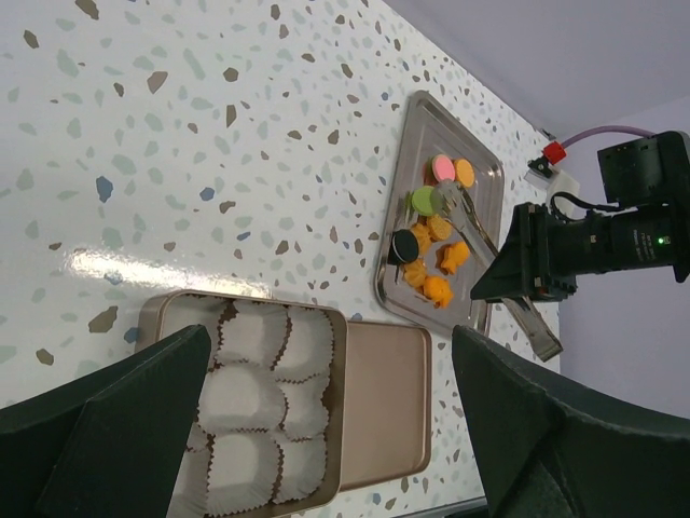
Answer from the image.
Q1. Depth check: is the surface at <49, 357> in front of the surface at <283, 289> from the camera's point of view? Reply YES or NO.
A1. YES

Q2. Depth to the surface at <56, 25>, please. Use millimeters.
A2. roughly 339 mm

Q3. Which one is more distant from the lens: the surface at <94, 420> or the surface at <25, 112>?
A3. the surface at <25, 112>

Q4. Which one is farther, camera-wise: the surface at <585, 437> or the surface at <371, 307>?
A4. the surface at <371, 307>

